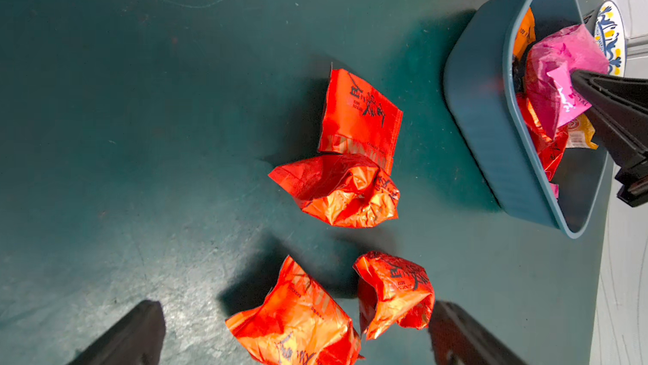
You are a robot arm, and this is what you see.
Question: how far left right up down to get on the pink bag at [567, 52]
I need it in centimeters. Roughly is fine.
Answer: 23 cm to the right, 5 cm up

Question: How much approach distance remains between the fingertips and the pink bag at [567, 52], in centimeters? Roughly is fine.
Answer: 19 cm

Question: Would you say the red packet at [341, 188] is left or right of the gripper?
Answer: Right

